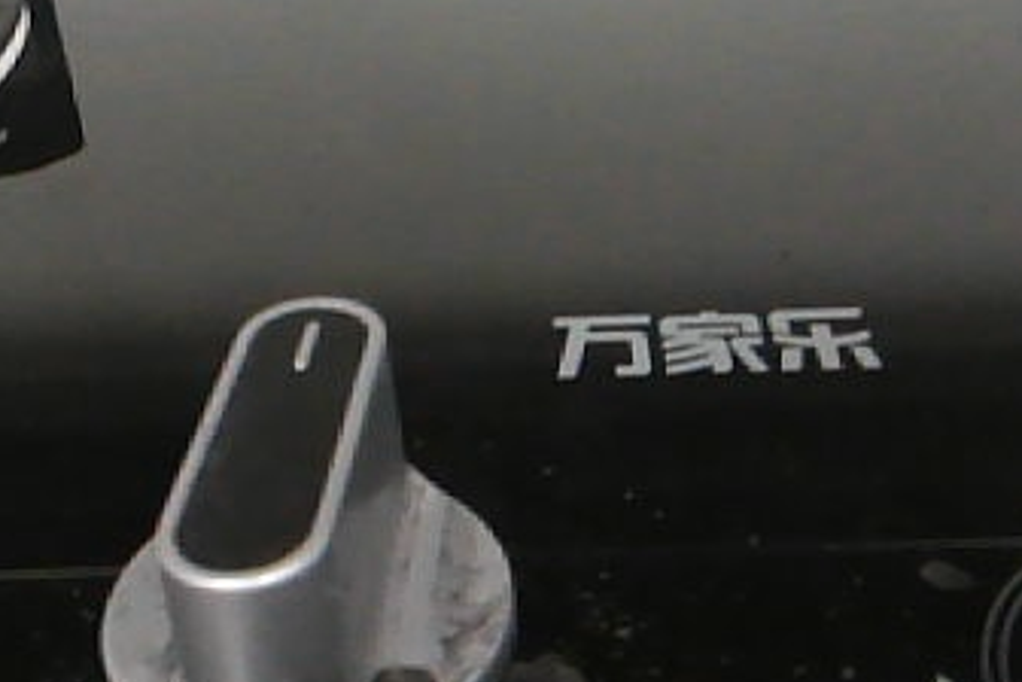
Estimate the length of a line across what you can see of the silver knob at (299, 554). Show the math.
Physical size ≈ 3.9 cm
Edge pixels: (105, 652), (434, 488)
Size in pixels = √((434 − 105)² + (652 − 488)²) = 368 px
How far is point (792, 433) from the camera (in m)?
0.205
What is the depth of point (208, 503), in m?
0.139
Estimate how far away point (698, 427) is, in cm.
20.7
